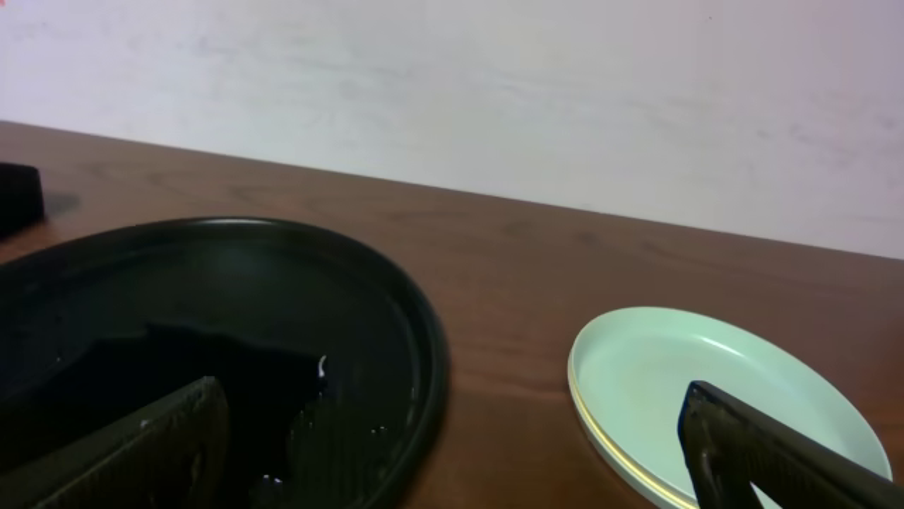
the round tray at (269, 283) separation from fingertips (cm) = 33.9
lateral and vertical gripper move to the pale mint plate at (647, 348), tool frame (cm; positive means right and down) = (+15.9, +15.1)
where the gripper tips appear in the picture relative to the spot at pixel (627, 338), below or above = below
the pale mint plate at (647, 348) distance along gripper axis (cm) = 23.2
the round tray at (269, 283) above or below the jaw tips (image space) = above
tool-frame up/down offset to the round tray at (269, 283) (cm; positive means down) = +11.8
